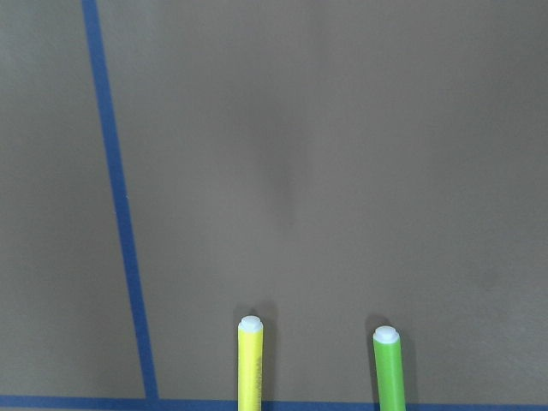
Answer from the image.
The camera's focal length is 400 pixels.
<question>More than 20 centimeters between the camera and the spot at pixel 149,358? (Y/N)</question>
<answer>Y</answer>
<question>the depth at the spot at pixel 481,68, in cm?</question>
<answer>23.8 centimeters</answer>
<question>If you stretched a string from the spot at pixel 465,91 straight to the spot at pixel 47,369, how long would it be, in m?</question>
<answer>0.360 meters</answer>
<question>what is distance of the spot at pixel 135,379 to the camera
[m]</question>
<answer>0.301 meters</answer>
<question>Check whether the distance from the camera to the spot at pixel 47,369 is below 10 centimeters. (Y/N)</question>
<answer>N</answer>
